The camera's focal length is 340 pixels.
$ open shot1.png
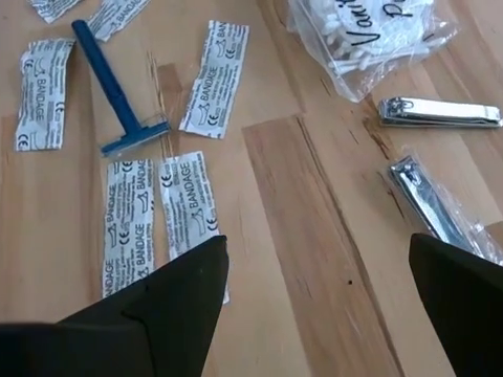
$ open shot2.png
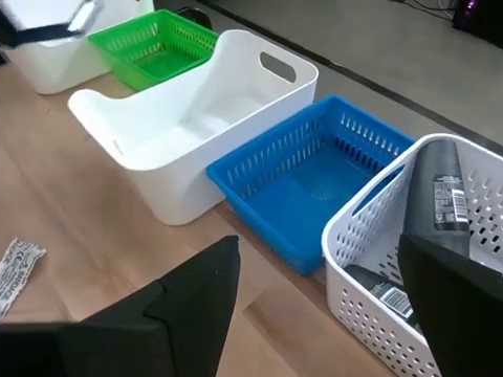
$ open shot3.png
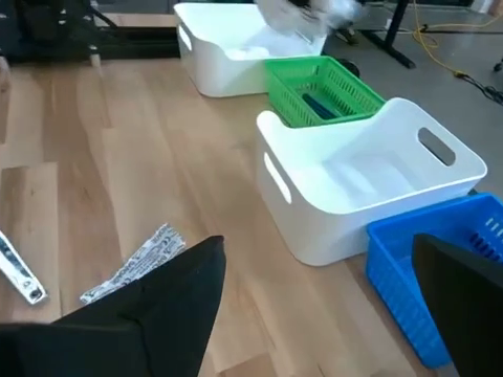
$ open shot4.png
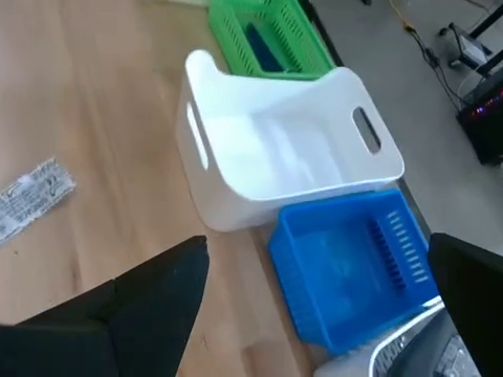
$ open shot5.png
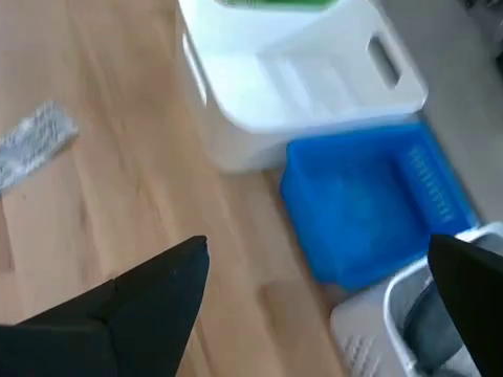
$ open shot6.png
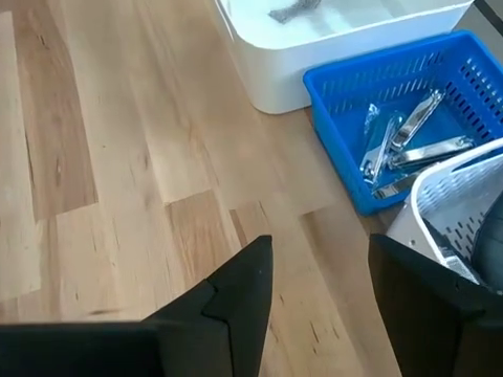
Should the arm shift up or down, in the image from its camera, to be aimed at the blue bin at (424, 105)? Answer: up
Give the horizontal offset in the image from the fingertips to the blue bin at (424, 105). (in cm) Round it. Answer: right by 10 centimetres
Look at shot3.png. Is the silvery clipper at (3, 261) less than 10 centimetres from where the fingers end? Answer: no
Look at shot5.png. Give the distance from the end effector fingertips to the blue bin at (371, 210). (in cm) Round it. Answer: 23 centimetres
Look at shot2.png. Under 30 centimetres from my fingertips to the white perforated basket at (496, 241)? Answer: yes
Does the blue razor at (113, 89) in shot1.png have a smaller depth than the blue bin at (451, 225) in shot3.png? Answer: yes
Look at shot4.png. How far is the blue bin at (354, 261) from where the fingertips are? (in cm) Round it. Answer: 25 centimetres
